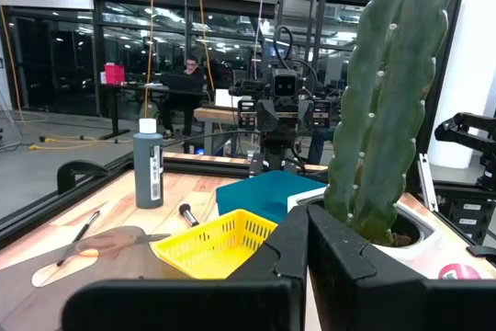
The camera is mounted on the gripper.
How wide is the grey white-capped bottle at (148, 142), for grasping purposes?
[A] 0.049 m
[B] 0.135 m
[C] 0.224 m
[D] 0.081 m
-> [A] 0.049 m
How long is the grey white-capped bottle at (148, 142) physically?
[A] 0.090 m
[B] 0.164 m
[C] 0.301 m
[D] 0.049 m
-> [B] 0.164 m
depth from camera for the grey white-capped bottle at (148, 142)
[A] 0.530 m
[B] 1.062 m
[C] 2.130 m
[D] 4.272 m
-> [A] 0.530 m
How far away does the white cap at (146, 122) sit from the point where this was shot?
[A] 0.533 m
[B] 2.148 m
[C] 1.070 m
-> [A] 0.533 m
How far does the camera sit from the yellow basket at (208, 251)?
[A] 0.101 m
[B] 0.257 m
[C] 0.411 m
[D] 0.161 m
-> [C] 0.411 m
